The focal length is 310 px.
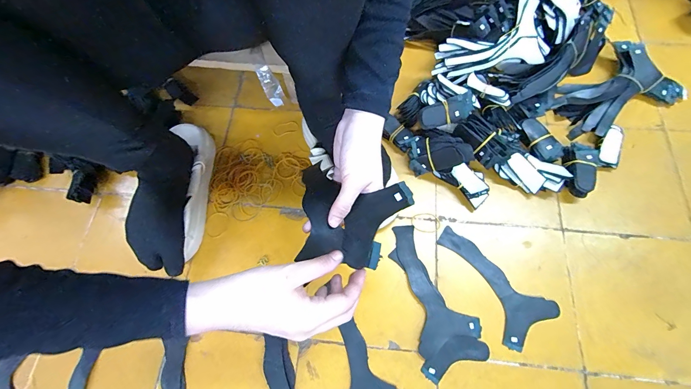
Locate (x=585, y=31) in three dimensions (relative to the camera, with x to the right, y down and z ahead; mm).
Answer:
(409, -277, 526)

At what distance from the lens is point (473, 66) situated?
0.533 meters

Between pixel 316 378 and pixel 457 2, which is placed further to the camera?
pixel 457 2

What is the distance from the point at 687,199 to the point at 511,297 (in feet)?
1.090

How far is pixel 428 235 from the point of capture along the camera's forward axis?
50.4 centimetres

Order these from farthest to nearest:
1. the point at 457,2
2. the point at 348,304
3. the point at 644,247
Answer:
the point at 457,2 > the point at 644,247 > the point at 348,304

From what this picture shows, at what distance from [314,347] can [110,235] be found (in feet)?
1.326

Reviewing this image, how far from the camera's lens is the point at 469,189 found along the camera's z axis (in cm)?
49.9

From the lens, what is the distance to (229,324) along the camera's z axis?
256mm

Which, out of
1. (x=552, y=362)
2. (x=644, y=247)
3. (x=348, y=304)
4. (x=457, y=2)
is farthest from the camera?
(x=457, y=2)

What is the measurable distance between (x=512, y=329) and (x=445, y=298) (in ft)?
0.327

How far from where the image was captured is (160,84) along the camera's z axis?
605mm

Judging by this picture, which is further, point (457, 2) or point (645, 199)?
point (457, 2)

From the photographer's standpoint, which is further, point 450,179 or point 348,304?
point 450,179

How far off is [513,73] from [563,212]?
258 millimetres

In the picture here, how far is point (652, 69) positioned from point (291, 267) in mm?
715

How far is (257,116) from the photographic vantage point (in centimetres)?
61.0

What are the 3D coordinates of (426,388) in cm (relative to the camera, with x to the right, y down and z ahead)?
(11.2, 26.7, 42.4)

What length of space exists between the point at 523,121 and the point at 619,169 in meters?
0.175

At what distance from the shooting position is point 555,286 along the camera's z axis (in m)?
0.462

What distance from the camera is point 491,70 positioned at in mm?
577

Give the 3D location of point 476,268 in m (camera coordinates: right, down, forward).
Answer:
(0.204, 0.116, 0.481)

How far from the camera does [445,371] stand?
42.9 cm
